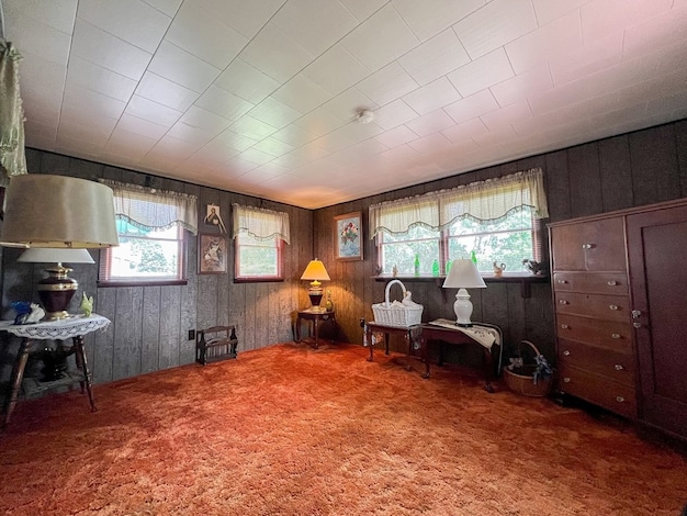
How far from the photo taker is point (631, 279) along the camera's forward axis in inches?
77.6

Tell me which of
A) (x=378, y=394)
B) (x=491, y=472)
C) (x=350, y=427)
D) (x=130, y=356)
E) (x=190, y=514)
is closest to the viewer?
(x=190, y=514)

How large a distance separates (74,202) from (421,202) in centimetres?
337

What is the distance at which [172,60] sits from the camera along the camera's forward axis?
1.57 m

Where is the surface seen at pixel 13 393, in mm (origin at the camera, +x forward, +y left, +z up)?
(2039, 2312, -950)

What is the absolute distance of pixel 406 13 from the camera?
52.4 inches

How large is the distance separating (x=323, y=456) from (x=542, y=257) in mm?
2636

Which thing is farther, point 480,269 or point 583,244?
point 480,269

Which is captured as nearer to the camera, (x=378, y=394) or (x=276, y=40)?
(x=276, y=40)

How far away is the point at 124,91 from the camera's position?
1.82 metres

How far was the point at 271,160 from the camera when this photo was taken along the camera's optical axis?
9.78 feet

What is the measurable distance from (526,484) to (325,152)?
2747 millimetres

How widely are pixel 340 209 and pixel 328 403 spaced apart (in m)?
3.03

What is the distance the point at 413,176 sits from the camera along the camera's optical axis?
3.52 m

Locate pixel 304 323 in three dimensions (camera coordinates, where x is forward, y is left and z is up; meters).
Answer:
(4.76, 0.63, -1.06)

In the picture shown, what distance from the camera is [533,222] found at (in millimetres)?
2969

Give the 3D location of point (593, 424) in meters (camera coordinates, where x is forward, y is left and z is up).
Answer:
(2.08, -1.74, -1.16)

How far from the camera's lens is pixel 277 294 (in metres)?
4.46

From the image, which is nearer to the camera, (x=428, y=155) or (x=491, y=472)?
(x=491, y=472)

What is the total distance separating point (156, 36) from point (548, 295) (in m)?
3.52

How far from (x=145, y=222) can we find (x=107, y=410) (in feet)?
6.08

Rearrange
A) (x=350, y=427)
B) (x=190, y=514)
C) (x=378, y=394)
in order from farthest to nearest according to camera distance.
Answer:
(x=378, y=394), (x=350, y=427), (x=190, y=514)

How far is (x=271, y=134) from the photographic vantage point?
2.42m
